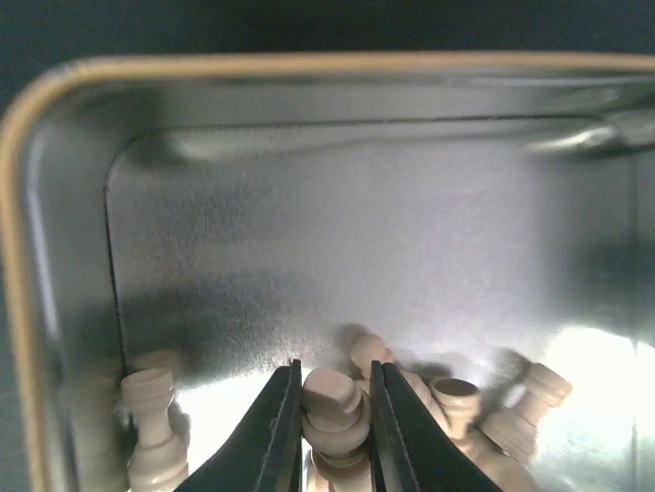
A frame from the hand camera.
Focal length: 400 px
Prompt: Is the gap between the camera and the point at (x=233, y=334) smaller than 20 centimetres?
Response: Yes.

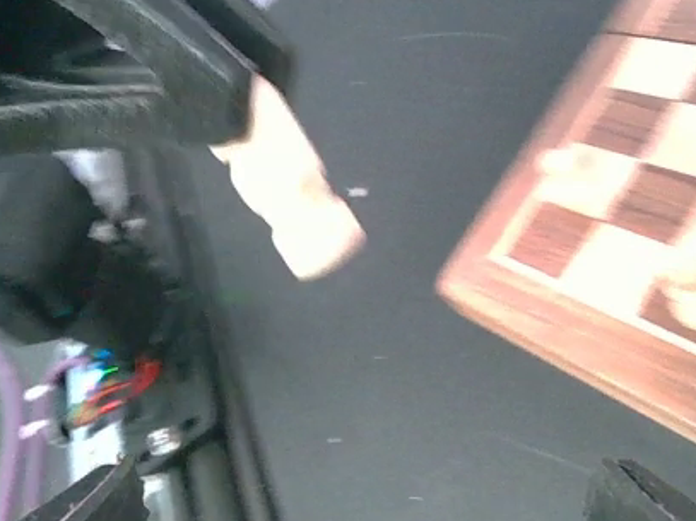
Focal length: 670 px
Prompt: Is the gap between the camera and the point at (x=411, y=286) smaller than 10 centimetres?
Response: No.

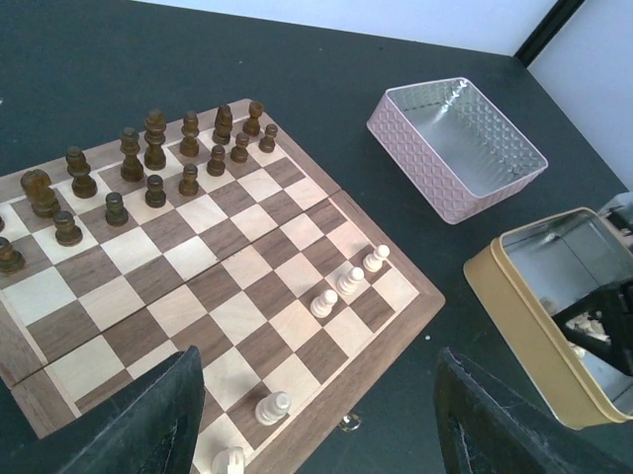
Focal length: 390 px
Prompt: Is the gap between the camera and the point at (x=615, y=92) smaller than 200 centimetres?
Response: Yes.

